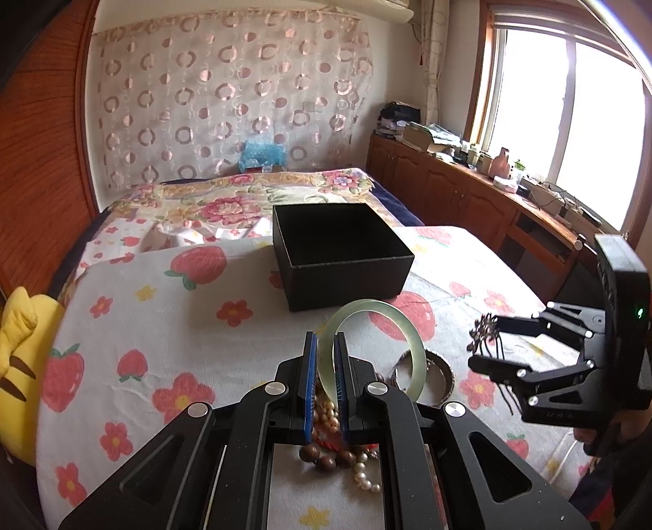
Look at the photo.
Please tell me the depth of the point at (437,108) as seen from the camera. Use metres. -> 1.632 metres
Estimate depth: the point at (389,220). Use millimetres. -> 1071 millimetres
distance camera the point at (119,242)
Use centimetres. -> 65.5 centimetres
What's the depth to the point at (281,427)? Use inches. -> 2.6 inches
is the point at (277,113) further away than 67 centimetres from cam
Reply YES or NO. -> YES
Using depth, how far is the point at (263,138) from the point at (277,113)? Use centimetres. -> 23.4 centimetres
